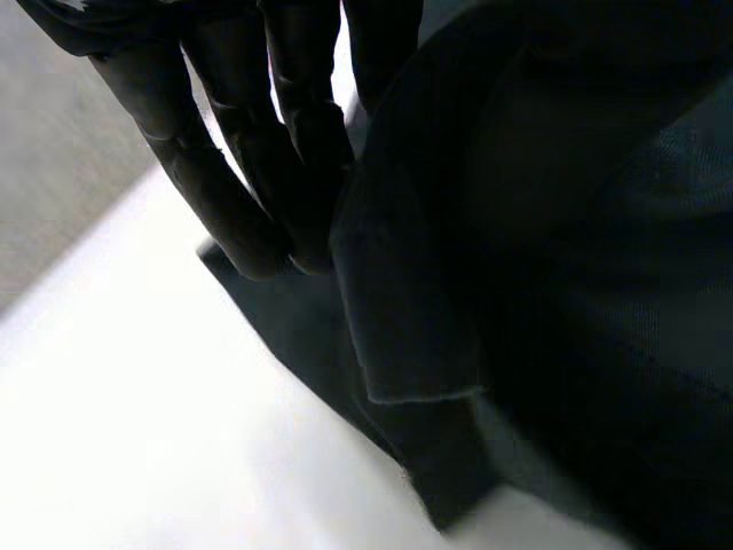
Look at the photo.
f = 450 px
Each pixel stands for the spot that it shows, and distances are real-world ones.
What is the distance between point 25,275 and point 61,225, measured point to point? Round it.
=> 7 cm
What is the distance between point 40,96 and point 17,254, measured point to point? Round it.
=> 18 cm
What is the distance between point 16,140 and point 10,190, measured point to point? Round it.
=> 6 cm
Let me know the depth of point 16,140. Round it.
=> 49 cm
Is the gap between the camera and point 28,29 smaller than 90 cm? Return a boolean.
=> True
